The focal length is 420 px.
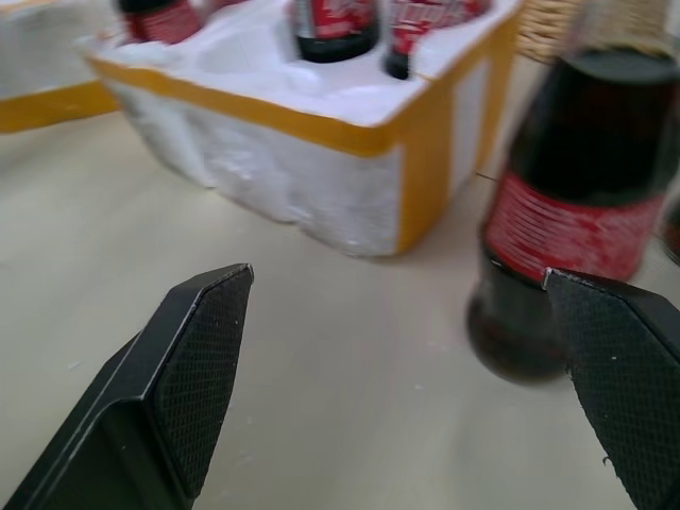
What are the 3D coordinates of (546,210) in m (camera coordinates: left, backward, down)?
(-0.063, -0.125, -0.013)

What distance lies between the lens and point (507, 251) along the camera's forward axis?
146mm

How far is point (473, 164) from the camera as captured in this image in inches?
11.23

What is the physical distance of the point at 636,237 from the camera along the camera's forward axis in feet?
0.406

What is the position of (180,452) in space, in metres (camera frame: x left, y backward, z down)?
(0.023, -0.062, 0.030)

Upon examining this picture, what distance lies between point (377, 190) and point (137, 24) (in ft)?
0.642

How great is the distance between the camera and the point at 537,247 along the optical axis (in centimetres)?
13.4

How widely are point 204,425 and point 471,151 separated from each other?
0.807 ft

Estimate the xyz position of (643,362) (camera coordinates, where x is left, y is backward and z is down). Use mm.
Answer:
(-49, -66, 17)

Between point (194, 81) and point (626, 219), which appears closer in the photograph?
point (626, 219)

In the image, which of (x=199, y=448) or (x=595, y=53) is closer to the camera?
(x=199, y=448)

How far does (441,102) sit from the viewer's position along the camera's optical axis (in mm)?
199

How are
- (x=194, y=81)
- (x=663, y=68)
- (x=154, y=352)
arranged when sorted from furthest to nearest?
(x=194, y=81), (x=663, y=68), (x=154, y=352)

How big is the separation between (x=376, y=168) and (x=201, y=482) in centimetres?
14.4

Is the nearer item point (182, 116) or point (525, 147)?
point (525, 147)

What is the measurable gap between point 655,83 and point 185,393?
0.122 metres

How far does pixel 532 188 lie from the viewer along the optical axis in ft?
0.413

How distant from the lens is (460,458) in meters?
0.188

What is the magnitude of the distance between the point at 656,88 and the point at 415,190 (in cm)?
12.3

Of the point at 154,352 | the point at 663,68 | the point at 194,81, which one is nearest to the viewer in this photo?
the point at 154,352

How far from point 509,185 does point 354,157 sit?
0.070 metres

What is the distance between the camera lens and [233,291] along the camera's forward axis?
8.8 centimetres

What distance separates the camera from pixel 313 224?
256mm
